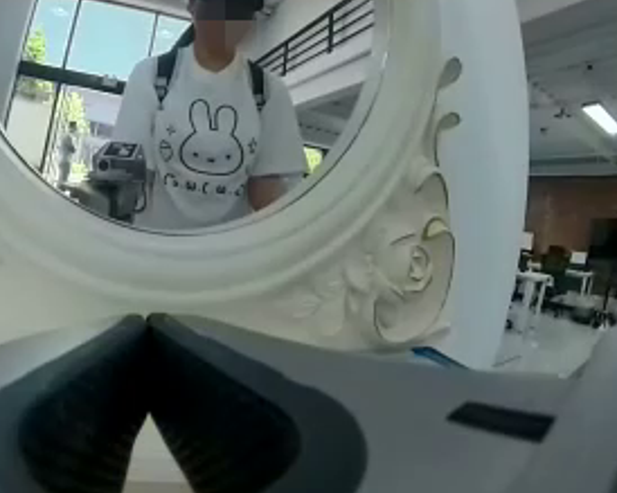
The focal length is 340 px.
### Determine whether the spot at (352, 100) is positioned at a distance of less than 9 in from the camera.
No

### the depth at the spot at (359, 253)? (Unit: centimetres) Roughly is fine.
34 cm

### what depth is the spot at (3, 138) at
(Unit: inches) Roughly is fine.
6 in

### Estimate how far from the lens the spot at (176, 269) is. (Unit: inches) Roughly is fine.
9 in

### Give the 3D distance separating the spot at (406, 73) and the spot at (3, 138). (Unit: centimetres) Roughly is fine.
37 cm

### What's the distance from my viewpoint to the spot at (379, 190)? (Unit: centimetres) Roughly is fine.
33 cm

